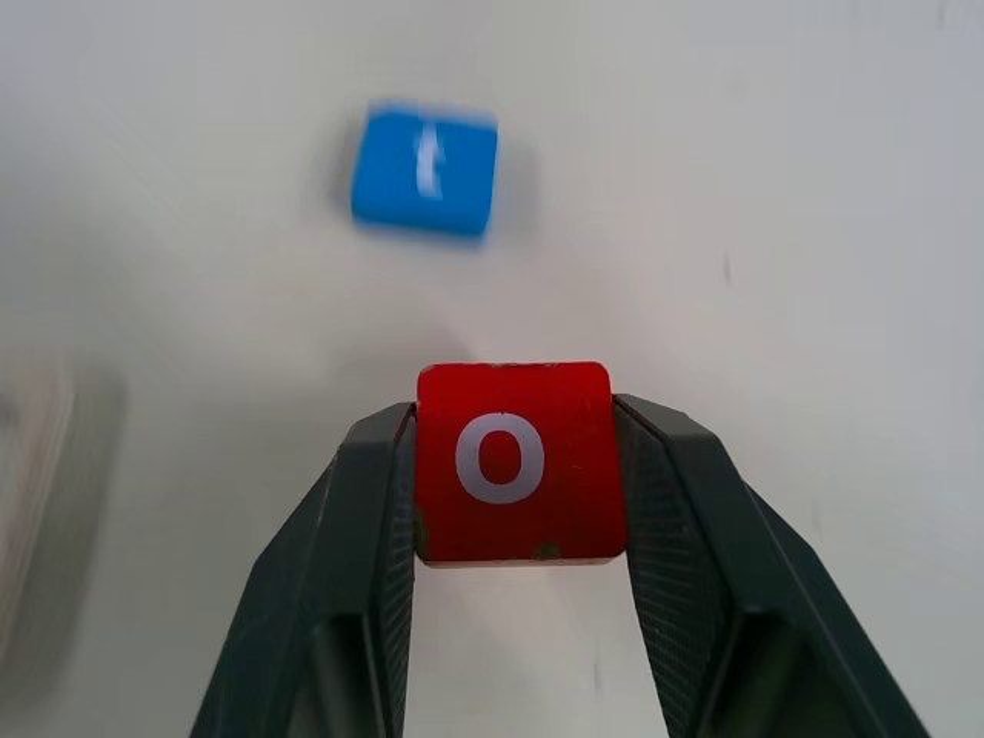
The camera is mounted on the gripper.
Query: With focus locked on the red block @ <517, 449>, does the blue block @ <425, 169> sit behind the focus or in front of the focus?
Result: behind the focus
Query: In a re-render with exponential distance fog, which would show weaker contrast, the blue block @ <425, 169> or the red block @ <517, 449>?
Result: the blue block
